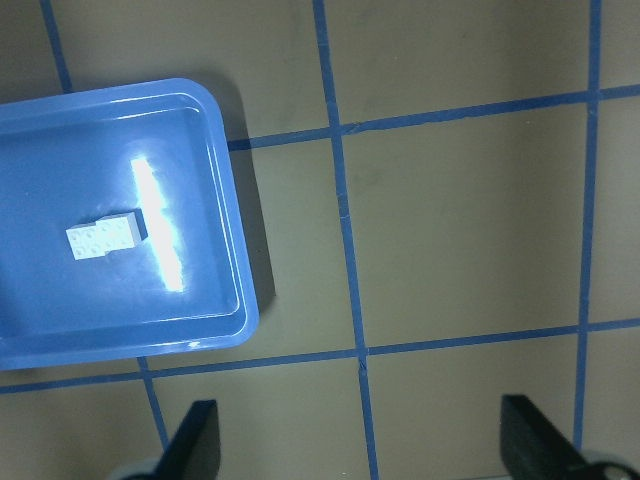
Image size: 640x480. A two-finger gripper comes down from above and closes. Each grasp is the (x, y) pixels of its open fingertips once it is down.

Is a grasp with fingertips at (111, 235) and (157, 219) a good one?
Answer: No

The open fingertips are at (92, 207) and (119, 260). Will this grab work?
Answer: Yes

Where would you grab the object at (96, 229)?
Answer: [[98, 206], [118, 259]]

